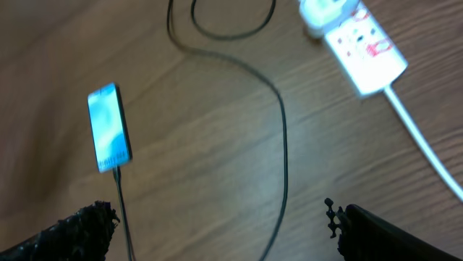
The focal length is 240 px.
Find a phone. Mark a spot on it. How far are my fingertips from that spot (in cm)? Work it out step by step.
Where the fingertips would meet: at (229, 216), depth ≈ 9.5 cm
Phone: at (113, 151), depth ≈ 42.7 cm
Forward = object depth − fingertip depth = 42.7 − 9.5 = 33.2 cm
Right of the fingertips ≈ -21.2 cm
Down from the fingertips ≈ 0.6 cm
Total distance = √(forward² + right² + down²) = √(33.2² + (-21.2)² + 0.6²) = 39.4 cm
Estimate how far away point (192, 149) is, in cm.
38.7
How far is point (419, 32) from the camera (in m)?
0.310
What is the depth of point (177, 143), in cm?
39.7
